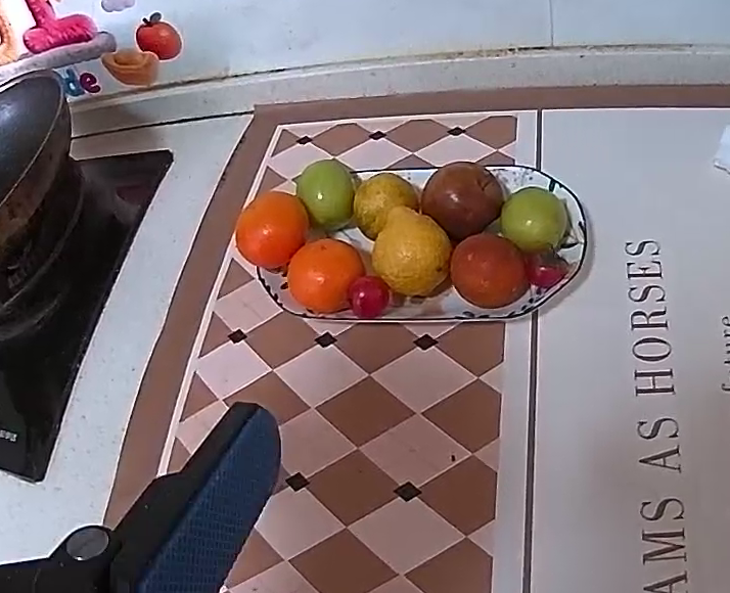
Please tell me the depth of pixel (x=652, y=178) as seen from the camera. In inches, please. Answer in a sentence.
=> Along the camera's viewing axis, pixel (x=652, y=178) is 20.5 in out.
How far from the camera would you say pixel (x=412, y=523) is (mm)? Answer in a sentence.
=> The distance between the lens and pixel (x=412, y=523) is 415 mm.
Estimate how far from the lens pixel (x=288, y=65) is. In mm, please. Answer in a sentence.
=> Pixel (x=288, y=65) sits 683 mm from the camera.
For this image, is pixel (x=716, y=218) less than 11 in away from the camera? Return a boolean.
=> false
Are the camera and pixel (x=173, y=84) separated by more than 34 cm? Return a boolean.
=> true
